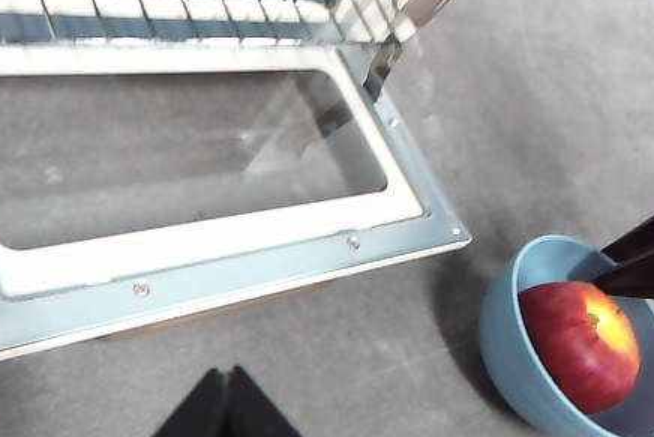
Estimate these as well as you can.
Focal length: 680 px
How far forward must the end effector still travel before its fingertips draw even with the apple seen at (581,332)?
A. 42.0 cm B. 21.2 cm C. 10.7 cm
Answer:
B
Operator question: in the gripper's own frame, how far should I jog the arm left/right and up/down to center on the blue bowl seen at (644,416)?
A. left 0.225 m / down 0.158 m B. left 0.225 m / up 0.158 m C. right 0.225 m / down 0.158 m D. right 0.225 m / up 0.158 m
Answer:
C
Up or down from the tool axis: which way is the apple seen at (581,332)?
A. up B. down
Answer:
B
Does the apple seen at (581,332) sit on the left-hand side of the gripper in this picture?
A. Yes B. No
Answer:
B
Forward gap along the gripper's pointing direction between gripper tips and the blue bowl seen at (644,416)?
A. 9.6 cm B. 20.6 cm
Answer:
B
